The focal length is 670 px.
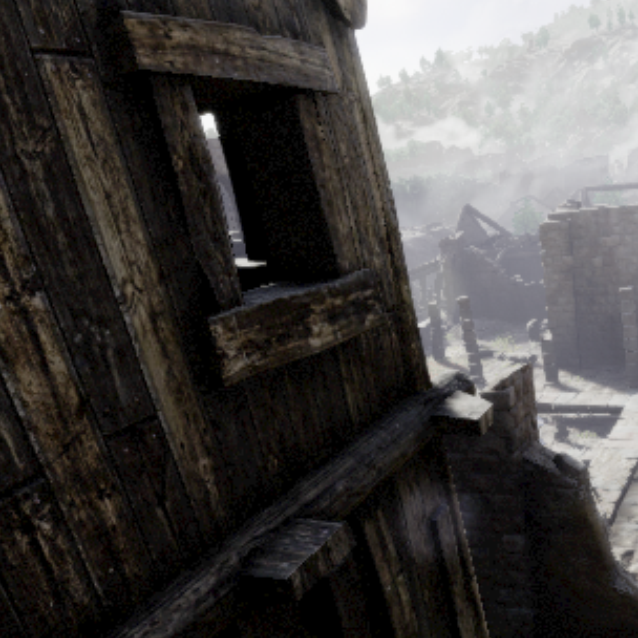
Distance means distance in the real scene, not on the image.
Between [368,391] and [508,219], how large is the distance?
79209 mm

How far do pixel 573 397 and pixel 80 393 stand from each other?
24.4 m

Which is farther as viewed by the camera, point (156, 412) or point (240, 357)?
point (240, 357)

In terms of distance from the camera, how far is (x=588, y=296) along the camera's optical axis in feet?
92.3

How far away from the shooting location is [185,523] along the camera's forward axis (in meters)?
2.67

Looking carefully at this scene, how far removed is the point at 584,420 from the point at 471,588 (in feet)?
67.8

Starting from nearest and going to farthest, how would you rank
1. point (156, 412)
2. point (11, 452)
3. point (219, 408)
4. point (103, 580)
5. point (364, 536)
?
point (11, 452) < point (103, 580) < point (156, 412) < point (219, 408) < point (364, 536)

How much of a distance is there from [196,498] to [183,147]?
4.52 feet

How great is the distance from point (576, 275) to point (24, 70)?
28613 millimetres

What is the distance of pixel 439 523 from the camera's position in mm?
4237

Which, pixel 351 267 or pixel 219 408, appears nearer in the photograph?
pixel 219 408

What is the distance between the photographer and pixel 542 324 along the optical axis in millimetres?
37036

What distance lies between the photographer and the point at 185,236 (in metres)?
2.85

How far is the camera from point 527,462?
10.3 m

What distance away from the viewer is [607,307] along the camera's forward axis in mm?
27759

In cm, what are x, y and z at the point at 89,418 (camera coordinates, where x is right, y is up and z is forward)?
(-75, -35, 241)

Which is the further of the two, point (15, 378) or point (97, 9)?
point (97, 9)

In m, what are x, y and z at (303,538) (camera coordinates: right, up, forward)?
(-0.06, -0.94, 2.83)

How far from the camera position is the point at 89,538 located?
2.35 m

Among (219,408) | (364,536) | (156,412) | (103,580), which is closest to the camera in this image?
(103,580)

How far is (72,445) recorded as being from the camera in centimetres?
235

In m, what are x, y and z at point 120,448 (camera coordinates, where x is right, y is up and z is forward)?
(-0.68, -0.47, 2.49)

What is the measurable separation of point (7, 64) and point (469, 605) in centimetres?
417
